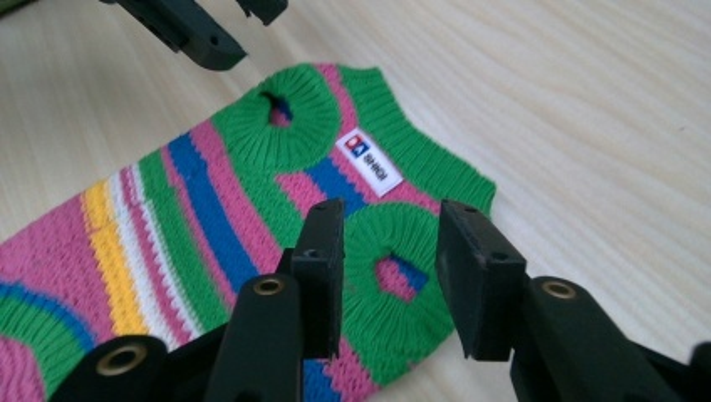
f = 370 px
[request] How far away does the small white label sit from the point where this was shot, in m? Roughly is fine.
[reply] About 0.18 m
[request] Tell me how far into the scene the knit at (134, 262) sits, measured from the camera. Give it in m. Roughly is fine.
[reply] About 0.18 m
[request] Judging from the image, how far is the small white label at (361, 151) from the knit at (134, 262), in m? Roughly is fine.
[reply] About 0.12 m
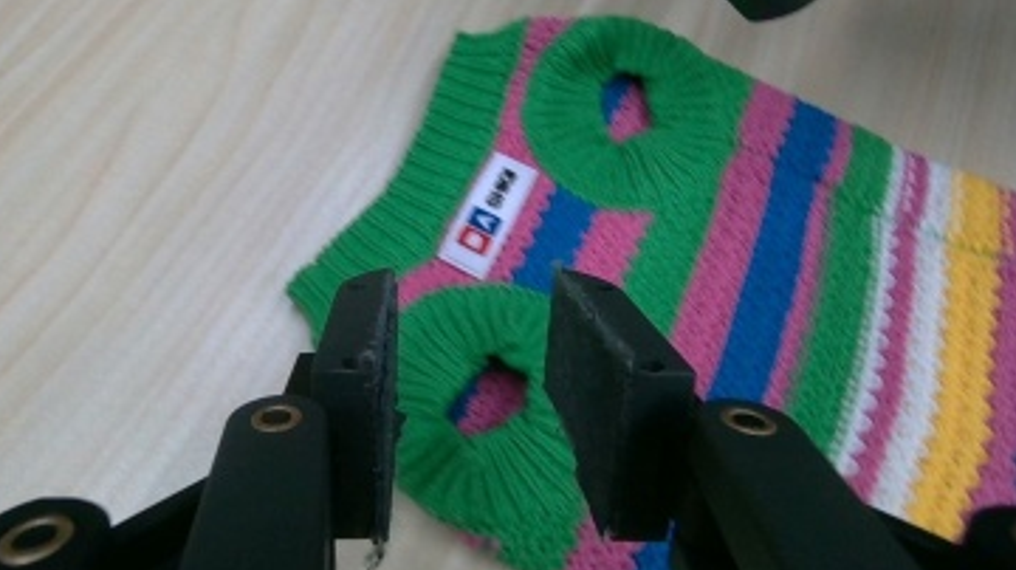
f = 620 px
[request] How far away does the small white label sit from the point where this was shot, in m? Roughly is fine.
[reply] About 0.17 m
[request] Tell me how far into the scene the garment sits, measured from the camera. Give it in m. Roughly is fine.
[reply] About 0.18 m
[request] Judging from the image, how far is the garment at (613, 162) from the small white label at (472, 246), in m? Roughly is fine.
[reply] About 0.05 m
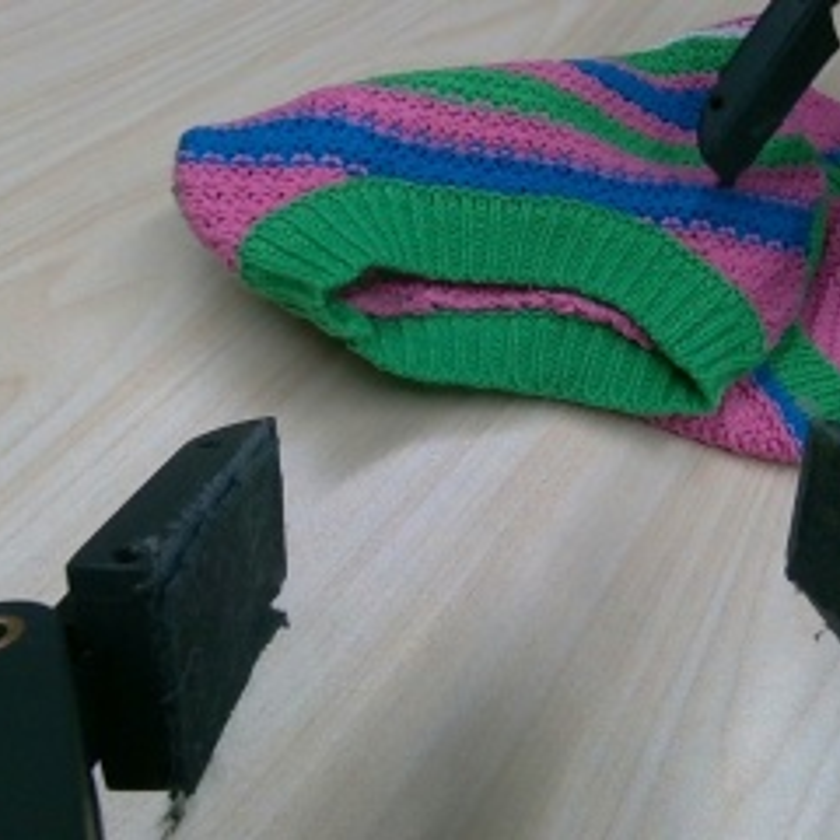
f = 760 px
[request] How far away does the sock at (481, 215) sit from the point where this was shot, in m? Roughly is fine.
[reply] About 0.17 m
